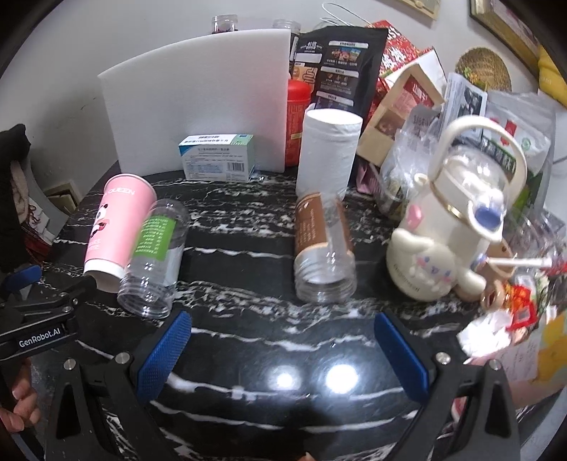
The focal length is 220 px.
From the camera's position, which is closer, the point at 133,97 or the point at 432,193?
the point at 432,193

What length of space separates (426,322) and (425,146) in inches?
7.83

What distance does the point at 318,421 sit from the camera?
0.13 m

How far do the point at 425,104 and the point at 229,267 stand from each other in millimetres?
394

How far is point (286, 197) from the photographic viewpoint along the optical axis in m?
0.34

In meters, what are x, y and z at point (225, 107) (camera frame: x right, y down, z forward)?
(-0.091, -0.196, 0.301)

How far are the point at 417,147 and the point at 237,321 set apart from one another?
27.8cm

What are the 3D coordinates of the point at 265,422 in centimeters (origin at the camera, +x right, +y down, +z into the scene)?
(-1.5, 16.1, 13.2)

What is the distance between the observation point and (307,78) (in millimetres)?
343

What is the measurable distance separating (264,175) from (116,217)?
9.93 inches

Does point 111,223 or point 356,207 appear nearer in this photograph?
point 111,223

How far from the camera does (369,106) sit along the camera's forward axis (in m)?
0.28

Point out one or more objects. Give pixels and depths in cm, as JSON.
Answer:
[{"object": "paper roll", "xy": [328, 151], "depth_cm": 25.6}, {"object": "cream cartoon bottle", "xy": [444, 227], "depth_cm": 14.8}, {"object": "brown label", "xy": [307, 225], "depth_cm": 21.9}]

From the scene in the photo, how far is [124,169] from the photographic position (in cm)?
37.0

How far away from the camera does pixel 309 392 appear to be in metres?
0.15

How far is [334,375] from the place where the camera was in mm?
164

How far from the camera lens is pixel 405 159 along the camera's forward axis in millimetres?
229

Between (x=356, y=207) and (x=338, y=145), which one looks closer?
(x=338, y=145)
